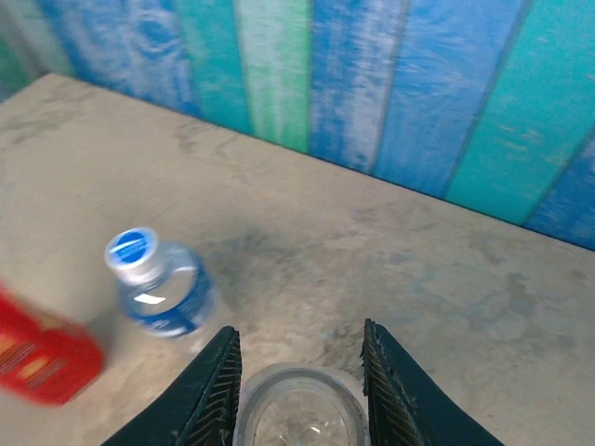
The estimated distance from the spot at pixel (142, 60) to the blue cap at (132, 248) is 43 centimetres.
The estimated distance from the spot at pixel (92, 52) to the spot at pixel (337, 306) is 56 centimetres.
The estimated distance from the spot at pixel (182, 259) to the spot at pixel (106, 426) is 18 centimetres.
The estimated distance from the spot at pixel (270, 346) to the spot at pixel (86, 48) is 56 centimetres.
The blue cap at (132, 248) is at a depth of 23 centimetres.
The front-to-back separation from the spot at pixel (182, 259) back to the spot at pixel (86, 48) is 33 centimetres.
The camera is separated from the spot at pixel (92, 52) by 59 centimetres.
